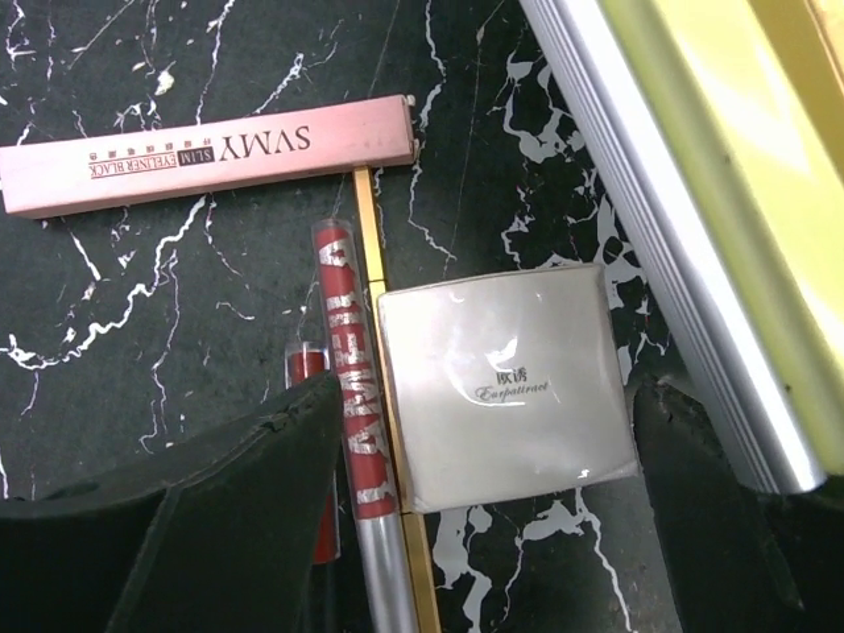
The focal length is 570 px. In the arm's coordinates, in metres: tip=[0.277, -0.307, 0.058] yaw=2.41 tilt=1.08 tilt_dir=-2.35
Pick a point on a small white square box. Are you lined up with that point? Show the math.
Small white square box: at (495, 339)
Where the gripper would land if lowered straight down: (485, 389)
Offset right in the picture ≈ 0.001 m
Offset up in the picture ≈ 0.011 m
Picture right, in the arm's axes = (cos(yaw), sin(yaw)) = (cos(2.41), sin(2.41)) = (-0.744, 0.668)
Picture up, in the arm's axes = (-sin(yaw), cos(yaw)) = (-0.668, -0.744)
Move = offset right × picture right + offset up × picture up = 0.001 × (-0.744, 0.668) + 0.011 × (-0.668, -0.744) = (-0.008, -0.008) m
New position = tip + move = (0.277, -0.307) + (-0.008, -0.008) = (0.269, -0.315) m
Length of the move = √((-0.008)² + (-0.008)²) = 0.011 m
Lined up (within 0.02 m)? 0.011 < 0.02, so yes
